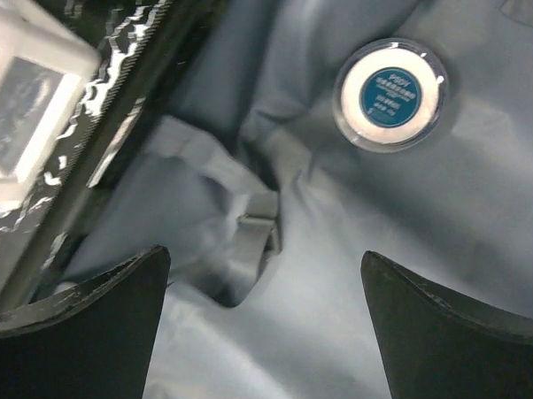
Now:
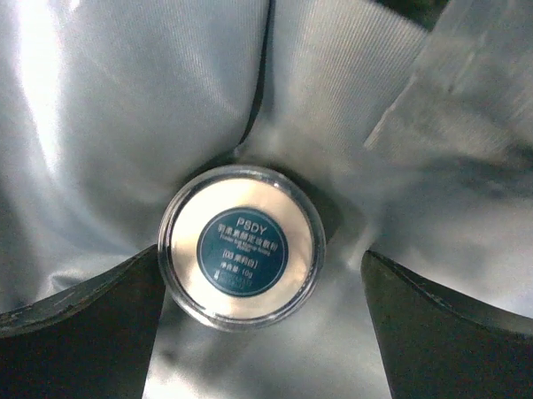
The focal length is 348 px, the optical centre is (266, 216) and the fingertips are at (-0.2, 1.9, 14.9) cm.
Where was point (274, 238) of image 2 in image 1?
[413, 90]
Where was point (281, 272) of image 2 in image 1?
[414, 114]
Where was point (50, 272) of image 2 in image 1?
[254, 105]
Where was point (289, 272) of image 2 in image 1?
[419, 115]
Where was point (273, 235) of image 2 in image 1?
[413, 88]
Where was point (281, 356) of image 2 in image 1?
[406, 175]
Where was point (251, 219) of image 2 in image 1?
[400, 76]
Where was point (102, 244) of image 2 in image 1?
[293, 86]
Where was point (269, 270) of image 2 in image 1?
[405, 112]
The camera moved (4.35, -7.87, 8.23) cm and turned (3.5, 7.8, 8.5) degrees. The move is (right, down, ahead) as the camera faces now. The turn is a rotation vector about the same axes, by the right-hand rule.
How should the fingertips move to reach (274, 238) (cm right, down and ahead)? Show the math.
Match in image 1: (413, 90)
Lens distortion: small
With the camera's turn undone = (413, 90) rotated by (-3.5, -7.8, -8.5) degrees = (341, 103)
Shift in y = 103 - 238 = -135 px
Pixels from centre = 103 - 216 = -113 px
Depth = (focal length * move down - pixels from centre * move ahead) / shift = (348 * (-7.87) - (-113) * 8.23) / (-135) = (-2738.76 - (-929.99)) / (-135) = -1808.77 / (-135) = 13.4 cm
Right of the camera = (x - centre x) * depth / focal length = (274 - 266) * 13.4 / 348 = 0.3 cm
Down from the camera = (y - centre y) * depth / focal length = (238 - 216) * 13.4 / 348 = 0.8 cm
Offset = (right, down, depth) - fingertips = (0.3, 0.8, 13.4) - (-0.2, 1.9, 14.9) = (0.5, -1.1, -1.5) cm
Would closing now pinch that exact spot? no
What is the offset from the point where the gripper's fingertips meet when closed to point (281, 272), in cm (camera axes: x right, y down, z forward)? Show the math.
Match in image 1: (414, 114)
Lens distortion: small
With the camera's turn undone = (414, 114) rotated by (-3.5, -7.8, -8.5) degrees = (345, 125)
Shift in y = 125 - 272 = -147 px
Pixels from centre = 125 - 216 = -91 px
Depth = (focal length * move down - pixels from centre * move ahead) / shift = (348 * (-7.87) - (-91) * 8.23) / (-147) = (-2738.76 - (-748.93)) / (-147) = -1989.83 / (-147) = 13.5 cm
Right of the camera = (x - centre x) * depth / focal length = (281 - 266) * 13.5 / 348 = 0.6 cm
Down from the camera = (y - centre y) * depth / focal length = (272 - 216) * 13.5 / 348 = 2.2 cm
Offset = (right, down, depth) - fingertips = (0.6, 2.2, 13.5) - (-0.2, 1.9, 14.9) = (0.8, 0.3, -1.4) cm
Would closing now pinch that exact spot? yes
